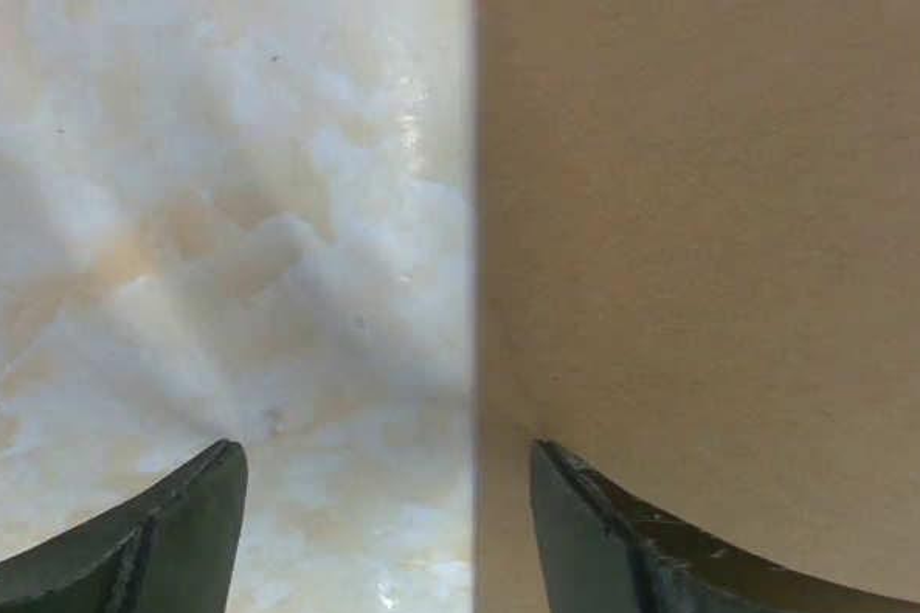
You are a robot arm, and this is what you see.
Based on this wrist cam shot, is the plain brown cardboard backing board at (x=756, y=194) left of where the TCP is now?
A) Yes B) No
B
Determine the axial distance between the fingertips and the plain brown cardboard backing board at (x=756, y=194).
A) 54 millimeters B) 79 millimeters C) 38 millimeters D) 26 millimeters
C
